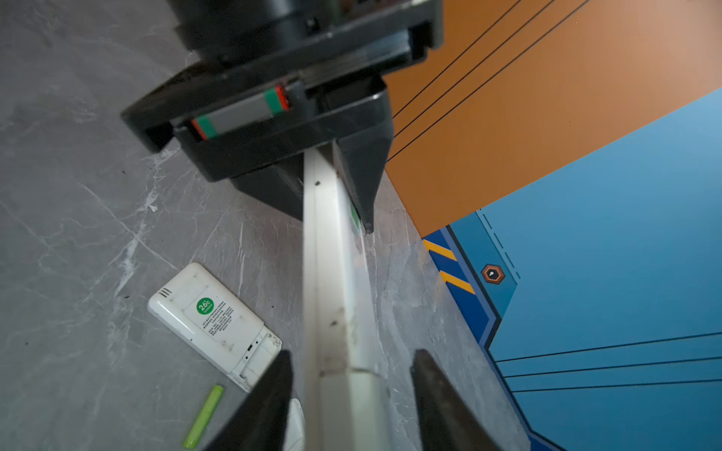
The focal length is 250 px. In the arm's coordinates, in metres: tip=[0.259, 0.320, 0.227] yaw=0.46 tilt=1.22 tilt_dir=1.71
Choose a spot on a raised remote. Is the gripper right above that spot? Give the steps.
Raised remote: pixel (332, 292)
Going straight down, the gripper lands at: (349, 362)
Offset right in the image: about -0.023 m
Offset up in the image: about 0.015 m
Image right, in the arm's axes = (cos(yaw), sin(yaw)) = (cos(0.46), sin(0.46)) = (0.896, 0.444)
Image up, in the arm's axes = (-sin(yaw), cos(yaw)) = (-0.444, 0.896)
Move = offset right * image right + offset up * image up = -0.023 * (0.896, 0.444) + 0.015 * (-0.444, 0.896) = (-0.027, 0.003) m
Goal = tip + move = (0.259, 0.320) + (-0.027, 0.003) = (0.232, 0.323) m
Length of the move = sqrt((-0.027)^2 + 0.003^2) = 0.027 m
Lined up (within 0.02 m)? 0.027 >= 0.02, so no
